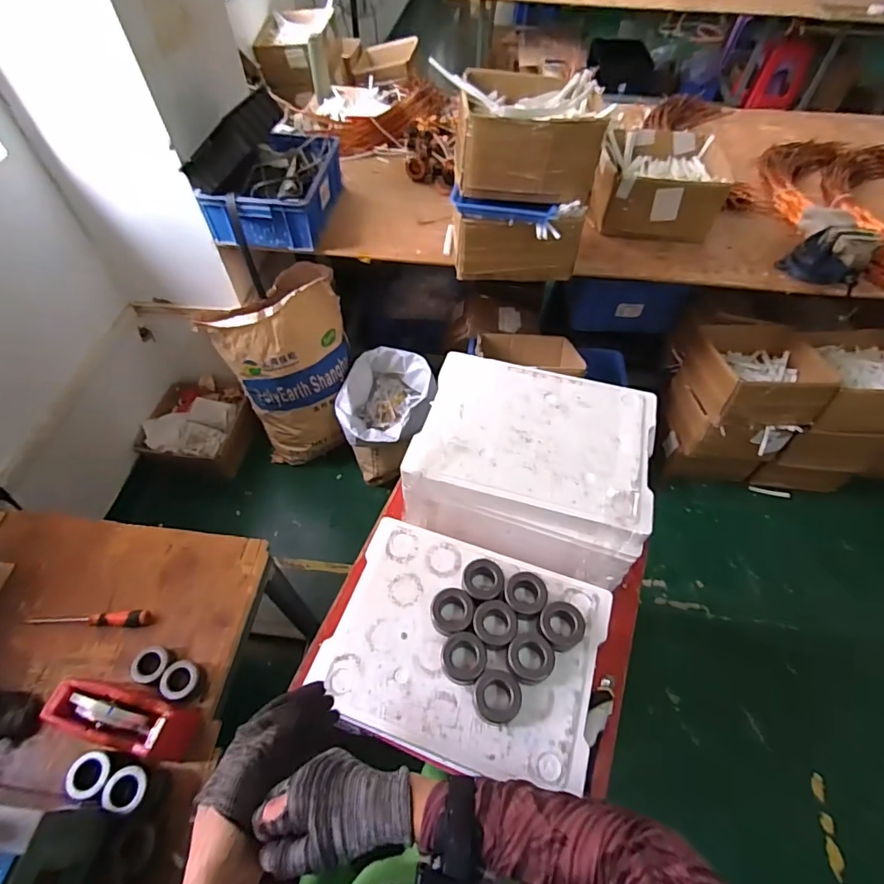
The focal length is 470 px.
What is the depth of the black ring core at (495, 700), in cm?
61.5
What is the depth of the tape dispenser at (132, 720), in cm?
73.1
